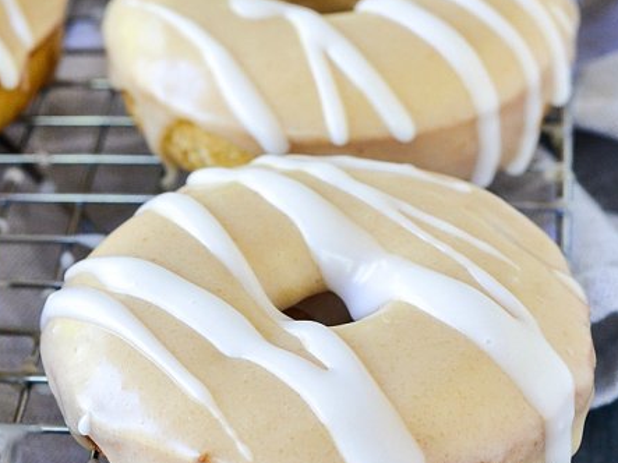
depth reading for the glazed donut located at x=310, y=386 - 280 millimeters
